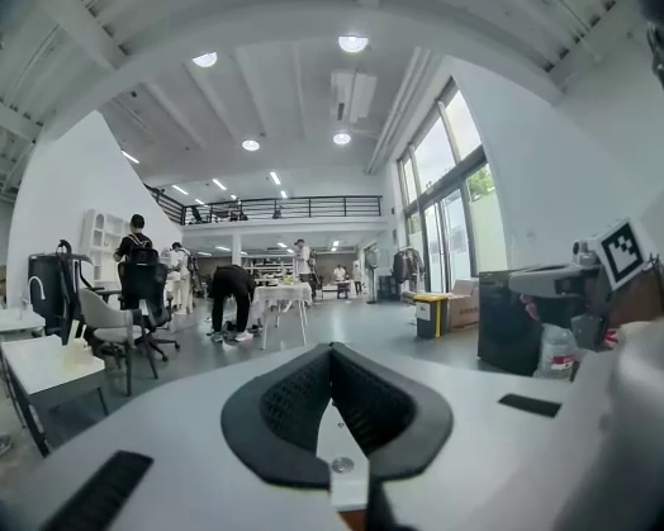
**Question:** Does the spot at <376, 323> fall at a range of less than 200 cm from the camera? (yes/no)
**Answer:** no

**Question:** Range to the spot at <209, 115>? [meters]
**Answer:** That's 4.227 m.

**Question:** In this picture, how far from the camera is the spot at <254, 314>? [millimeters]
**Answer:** I'd say 2045 mm.

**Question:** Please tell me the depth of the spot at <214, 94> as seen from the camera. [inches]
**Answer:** Maybe 138.7 in.

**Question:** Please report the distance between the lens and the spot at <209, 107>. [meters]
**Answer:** Roughly 3.897 m.

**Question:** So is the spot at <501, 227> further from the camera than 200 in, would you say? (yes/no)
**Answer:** no

